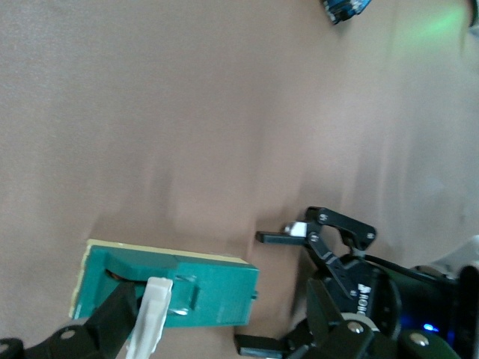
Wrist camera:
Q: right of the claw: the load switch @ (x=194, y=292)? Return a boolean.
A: False
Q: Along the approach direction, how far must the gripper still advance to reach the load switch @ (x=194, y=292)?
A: 0.8 inches.
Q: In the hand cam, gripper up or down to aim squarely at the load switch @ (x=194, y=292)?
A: Down.
